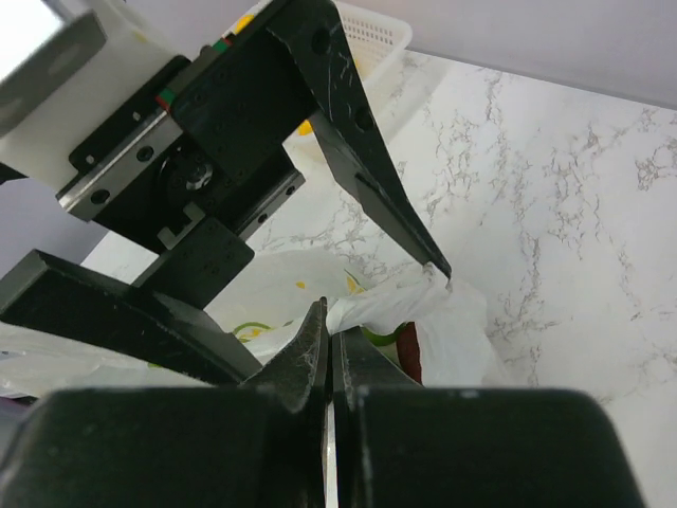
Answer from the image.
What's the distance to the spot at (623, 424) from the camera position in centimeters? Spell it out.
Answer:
Forty-two centimetres.
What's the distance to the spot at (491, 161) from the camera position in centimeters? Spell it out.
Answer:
Sixty centimetres.
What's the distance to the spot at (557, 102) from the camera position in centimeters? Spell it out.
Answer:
Sixty-one centimetres.
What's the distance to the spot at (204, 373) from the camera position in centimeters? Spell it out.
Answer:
Sixteen centimetres.
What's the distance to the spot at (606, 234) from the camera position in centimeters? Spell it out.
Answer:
Fifty-one centimetres.
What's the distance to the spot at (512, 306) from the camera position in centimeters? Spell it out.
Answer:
Fifty centimetres.
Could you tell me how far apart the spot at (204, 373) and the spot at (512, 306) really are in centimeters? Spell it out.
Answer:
Forty-three centimetres.
